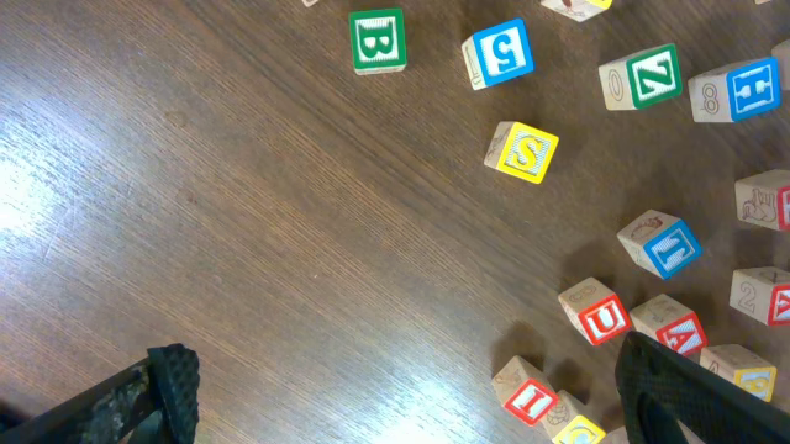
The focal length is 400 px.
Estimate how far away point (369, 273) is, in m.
0.288
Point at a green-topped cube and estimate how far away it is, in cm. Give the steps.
Location: (377, 25)
Edge pixels: (352, 43), (405, 39)
Span in pixels = sqrt((405 - 352)^2 + (43 - 39)^2) = 53 px
Real span: about 2.9 cm
Depth = focal length * real span / span in pixels = 400 * 2.9 / 53 = 21.9 cm
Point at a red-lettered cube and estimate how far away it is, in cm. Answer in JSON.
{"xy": [590, 302], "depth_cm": 27.2}
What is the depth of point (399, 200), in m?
0.275
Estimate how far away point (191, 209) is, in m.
0.271
